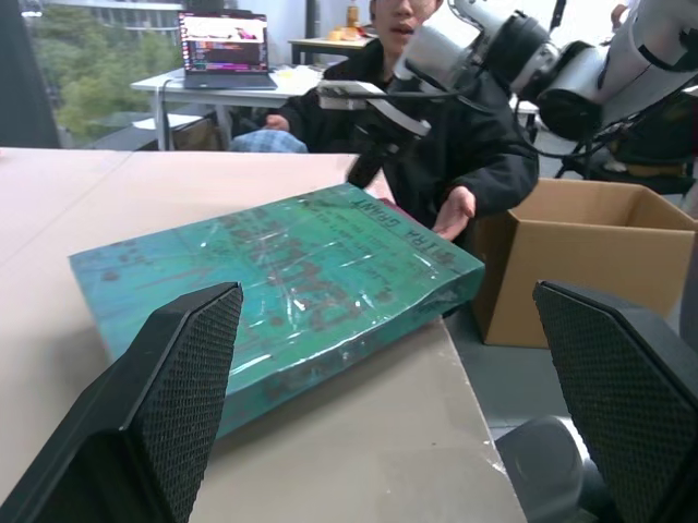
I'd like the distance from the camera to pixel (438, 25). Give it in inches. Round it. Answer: approximately 14 inches
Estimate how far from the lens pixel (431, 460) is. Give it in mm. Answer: approximately 226 millimetres
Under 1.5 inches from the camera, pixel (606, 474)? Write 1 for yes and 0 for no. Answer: 0
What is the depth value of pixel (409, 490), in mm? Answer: approximately 211 millimetres
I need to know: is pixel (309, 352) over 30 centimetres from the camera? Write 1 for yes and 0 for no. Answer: 0
